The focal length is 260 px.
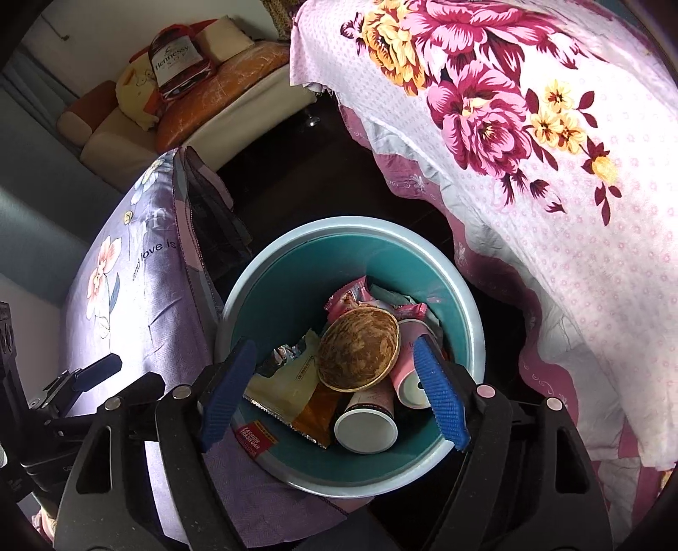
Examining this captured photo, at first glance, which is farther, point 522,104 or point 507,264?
point 507,264

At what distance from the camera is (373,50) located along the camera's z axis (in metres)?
0.23

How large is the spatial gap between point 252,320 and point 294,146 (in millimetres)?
981

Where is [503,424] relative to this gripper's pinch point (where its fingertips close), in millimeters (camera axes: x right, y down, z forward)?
(47, 7, -76)

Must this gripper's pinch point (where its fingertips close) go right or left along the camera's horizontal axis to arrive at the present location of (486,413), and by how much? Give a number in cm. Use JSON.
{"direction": "right", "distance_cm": 4.4}

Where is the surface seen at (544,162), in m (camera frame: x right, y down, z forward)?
(0.153, -0.081, 0.131)

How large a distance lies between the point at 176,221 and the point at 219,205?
11.26 inches

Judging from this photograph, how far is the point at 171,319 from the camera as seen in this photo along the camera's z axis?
201 millimetres

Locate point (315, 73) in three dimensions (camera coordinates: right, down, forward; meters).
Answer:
(-0.039, -0.413, 0.424)

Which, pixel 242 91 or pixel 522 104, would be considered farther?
pixel 242 91

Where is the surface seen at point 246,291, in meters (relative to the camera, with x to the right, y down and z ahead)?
(-0.086, 0.018, 0.245)

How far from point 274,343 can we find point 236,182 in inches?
39.12

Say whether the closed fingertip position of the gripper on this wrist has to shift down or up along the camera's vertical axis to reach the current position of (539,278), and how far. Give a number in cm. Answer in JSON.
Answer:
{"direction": "up", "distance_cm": 3.2}

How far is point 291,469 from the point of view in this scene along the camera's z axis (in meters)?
0.17

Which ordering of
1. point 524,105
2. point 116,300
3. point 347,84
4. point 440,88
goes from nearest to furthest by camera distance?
point 524,105 → point 440,88 → point 116,300 → point 347,84

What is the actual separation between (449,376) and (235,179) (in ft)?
3.93

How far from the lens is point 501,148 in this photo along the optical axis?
6.69 inches

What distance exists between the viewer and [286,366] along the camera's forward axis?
25.8cm

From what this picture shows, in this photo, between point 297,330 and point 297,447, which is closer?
point 297,447

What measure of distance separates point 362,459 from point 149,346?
22.5cm

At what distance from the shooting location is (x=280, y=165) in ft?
3.34

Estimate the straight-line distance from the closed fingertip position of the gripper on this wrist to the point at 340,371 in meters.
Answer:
0.16

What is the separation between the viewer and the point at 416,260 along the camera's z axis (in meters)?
0.20

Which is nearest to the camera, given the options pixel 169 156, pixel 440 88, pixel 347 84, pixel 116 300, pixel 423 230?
pixel 440 88

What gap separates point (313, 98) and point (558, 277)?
3.455 feet

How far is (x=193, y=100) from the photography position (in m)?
0.75

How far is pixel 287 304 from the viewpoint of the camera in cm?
29.3
